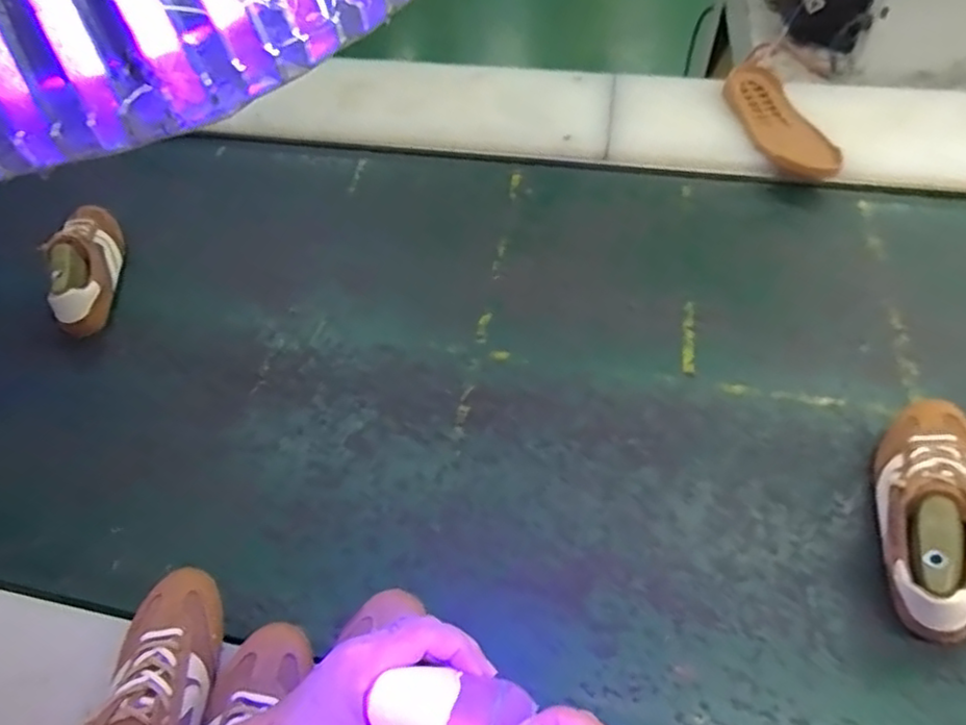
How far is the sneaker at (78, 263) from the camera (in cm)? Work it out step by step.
Edge pixels: (79, 206), (94, 333)
True size across the view ≈ 19.3 cm
Size in pixels = √((94 - 79)² + (333 - 206)²) = 128 px
Focal length ≈ 680 px
Depth = focal length · true size / size in pixels = 680 · 19.3 / 128 = 102.5 cm
